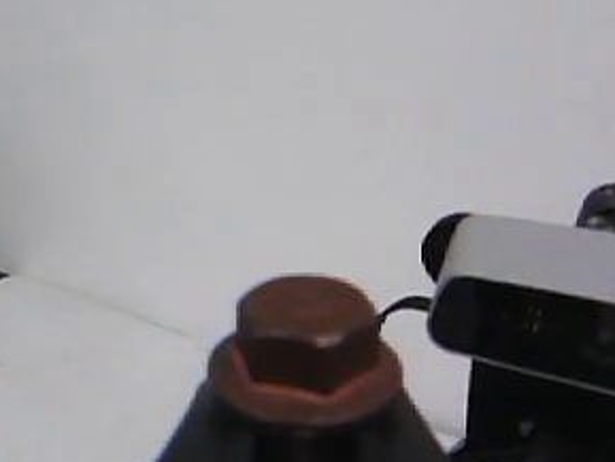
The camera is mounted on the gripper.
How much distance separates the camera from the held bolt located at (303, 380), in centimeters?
9.9 cm
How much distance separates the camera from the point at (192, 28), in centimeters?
70.2 cm
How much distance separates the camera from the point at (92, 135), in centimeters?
76.1 cm
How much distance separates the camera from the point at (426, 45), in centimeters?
66.3 cm
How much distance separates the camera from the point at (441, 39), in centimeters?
65.8 cm
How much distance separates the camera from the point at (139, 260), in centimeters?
80.0 cm
